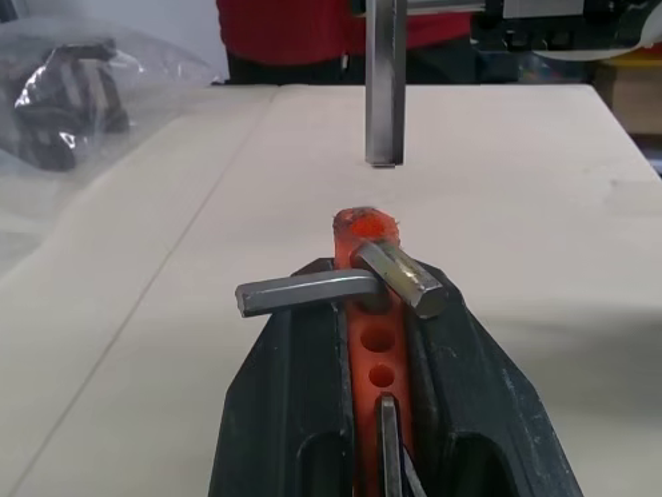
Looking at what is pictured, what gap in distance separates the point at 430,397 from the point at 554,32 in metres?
0.099

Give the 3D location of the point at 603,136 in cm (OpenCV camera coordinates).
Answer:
(27.7, -11.4, 53.9)

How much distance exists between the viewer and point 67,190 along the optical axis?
457mm

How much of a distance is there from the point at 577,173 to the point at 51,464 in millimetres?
452

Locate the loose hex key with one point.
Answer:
[385, 36]

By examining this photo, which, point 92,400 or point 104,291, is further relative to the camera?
point 104,291

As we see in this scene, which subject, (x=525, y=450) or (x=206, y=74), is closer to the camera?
(x=525, y=450)

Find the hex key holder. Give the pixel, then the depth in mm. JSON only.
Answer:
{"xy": [371, 310], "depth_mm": 77}

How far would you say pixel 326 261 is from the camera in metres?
0.086

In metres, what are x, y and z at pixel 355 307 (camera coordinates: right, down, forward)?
(0.003, 0.009, 0.078)

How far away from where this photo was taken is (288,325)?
0.239 feet

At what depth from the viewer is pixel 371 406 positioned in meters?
0.070

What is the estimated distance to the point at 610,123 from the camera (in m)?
0.564

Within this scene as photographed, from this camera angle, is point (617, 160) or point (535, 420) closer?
point (535, 420)

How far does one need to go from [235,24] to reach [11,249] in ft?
1.584

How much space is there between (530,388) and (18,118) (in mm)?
490

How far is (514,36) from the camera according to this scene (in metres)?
0.127

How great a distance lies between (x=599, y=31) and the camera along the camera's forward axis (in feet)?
0.397

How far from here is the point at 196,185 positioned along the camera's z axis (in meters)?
0.472
